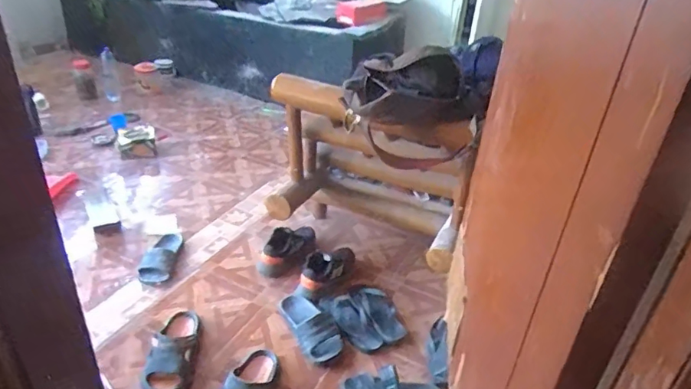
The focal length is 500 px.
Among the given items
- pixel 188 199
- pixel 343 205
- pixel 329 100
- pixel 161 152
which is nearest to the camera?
pixel 329 100

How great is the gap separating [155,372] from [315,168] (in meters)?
0.931

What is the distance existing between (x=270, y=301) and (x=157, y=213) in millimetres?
875

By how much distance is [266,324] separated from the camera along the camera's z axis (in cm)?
164.4

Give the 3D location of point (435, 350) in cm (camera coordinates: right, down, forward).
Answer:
(27.7, 48.0, 155.3)

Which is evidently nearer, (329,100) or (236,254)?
(329,100)

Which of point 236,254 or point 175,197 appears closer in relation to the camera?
point 236,254

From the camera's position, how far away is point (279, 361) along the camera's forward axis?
59.75 inches

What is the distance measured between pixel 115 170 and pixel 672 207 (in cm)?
263.6

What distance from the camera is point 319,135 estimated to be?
6.148 ft

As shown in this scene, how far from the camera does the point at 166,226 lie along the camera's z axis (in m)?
2.220

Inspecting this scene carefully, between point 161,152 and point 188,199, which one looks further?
point 161,152

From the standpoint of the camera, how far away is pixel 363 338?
5.178 feet

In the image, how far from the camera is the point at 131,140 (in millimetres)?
2637

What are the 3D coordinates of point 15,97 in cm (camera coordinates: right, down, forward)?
(-41.8, -12.3, 64.0)

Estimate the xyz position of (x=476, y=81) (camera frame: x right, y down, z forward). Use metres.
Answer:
(0.396, -0.343, 1.531)

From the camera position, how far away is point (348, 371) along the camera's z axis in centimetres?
148.6

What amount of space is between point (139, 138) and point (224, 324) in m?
1.395

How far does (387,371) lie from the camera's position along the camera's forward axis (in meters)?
1.409

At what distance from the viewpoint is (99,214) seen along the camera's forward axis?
2.447 metres

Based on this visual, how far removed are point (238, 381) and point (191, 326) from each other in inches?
11.15

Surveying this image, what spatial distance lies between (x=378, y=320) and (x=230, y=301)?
50.8cm

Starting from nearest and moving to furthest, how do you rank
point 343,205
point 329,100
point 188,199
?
point 329,100 → point 343,205 → point 188,199
